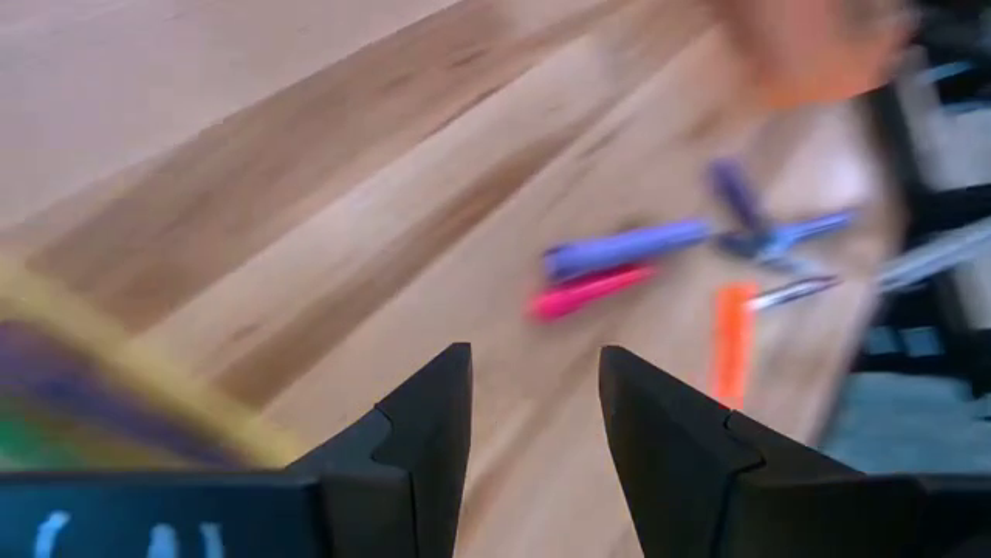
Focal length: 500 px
1. After going 30 centimetres forward, am I still short of the red marker at 562,301?
no
2. How far do I shift left or right to line up with the purple marker at 579,258, in centimetres?
2.9 centimetres to the right to line up with the purple marker at 579,258.
3. Still short of the purple marker at 579,258 after the jaws advance 7 centimetres straight ahead?
yes
4. Does the end effector need a leftward or rightward shift to align with the red marker at 562,301?
Pretty sure it's right.
